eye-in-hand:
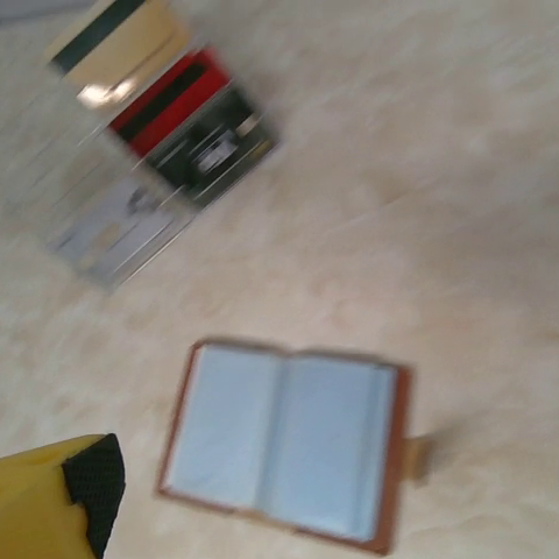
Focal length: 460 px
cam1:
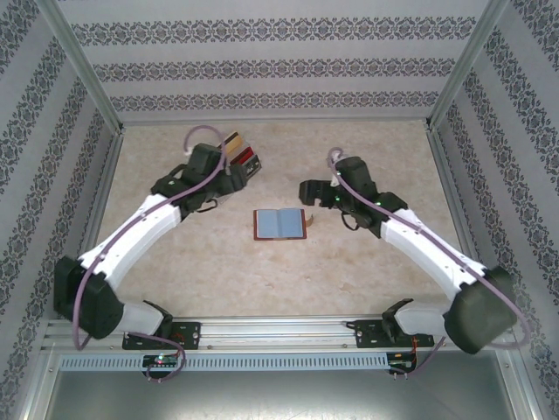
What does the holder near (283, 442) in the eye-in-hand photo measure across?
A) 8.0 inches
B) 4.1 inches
B
